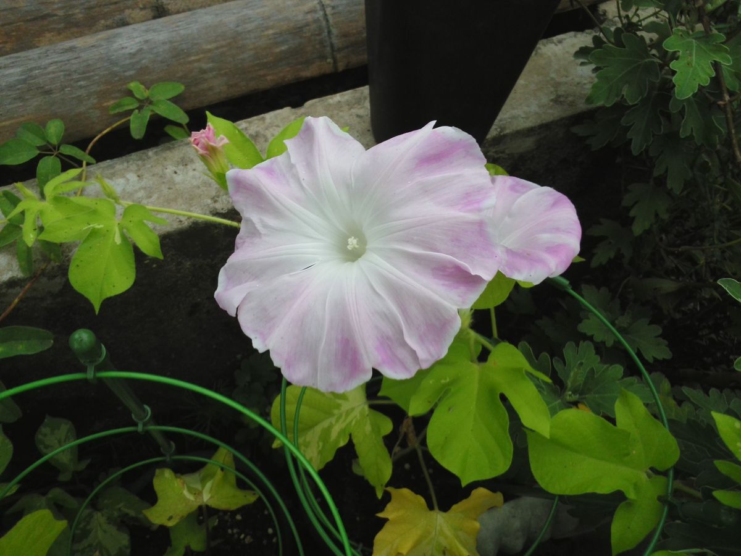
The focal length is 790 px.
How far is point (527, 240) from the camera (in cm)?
29.7
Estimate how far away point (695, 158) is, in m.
0.45
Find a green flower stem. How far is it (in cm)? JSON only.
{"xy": [186, 214], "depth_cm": 35.0}
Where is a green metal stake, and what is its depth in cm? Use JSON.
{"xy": [115, 385], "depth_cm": 35.6}
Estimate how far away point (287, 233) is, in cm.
29.7
